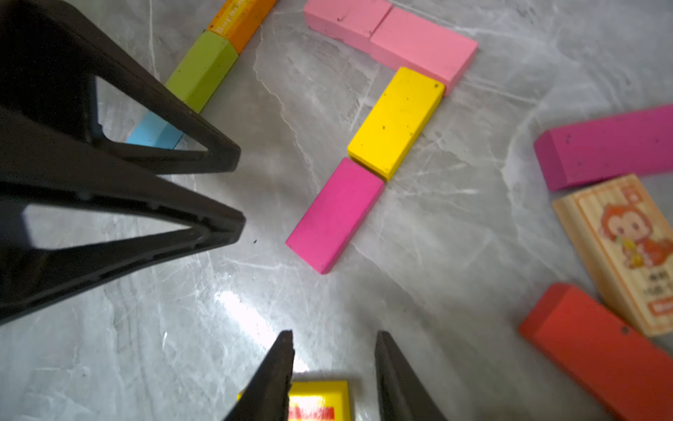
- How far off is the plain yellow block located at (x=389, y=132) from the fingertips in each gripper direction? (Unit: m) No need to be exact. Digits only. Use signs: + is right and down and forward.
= (0.03, -0.06, 0.08)
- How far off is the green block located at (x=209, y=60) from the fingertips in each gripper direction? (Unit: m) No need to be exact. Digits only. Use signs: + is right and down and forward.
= (-0.10, -0.10, 0.15)
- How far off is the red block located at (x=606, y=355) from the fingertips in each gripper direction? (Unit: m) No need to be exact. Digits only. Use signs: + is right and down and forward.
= (0.11, 0.01, 0.00)
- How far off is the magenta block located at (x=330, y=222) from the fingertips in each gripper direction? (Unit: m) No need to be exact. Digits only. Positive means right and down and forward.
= (0.00, -0.02, 0.05)
